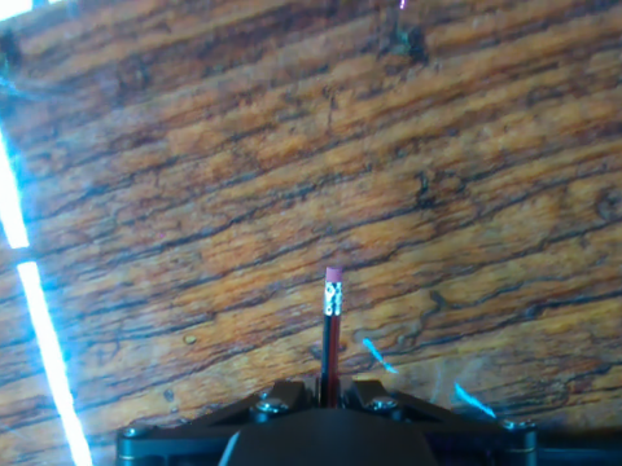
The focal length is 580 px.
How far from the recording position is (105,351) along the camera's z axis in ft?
1.08

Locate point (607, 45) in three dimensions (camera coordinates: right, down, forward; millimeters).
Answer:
(152, -96, 294)

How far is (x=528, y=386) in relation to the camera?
1.018 ft

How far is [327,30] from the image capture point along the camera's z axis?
12.00 inches

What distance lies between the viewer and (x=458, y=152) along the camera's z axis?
30.4 centimetres

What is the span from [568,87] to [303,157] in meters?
0.14

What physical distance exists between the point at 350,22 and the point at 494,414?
0.730 ft

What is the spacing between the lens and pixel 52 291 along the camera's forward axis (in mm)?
328

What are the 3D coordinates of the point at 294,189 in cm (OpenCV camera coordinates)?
(-0.9, -2.3, 31.3)

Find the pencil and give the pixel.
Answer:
(331, 329)

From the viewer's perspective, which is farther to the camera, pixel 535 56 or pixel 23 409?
pixel 23 409

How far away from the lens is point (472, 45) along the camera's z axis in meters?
0.30

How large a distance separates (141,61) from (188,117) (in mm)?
38

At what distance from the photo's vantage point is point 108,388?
0.33 meters

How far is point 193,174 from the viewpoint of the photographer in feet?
1.04

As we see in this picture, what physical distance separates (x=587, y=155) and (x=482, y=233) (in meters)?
0.07

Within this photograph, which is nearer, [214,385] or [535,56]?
[535,56]
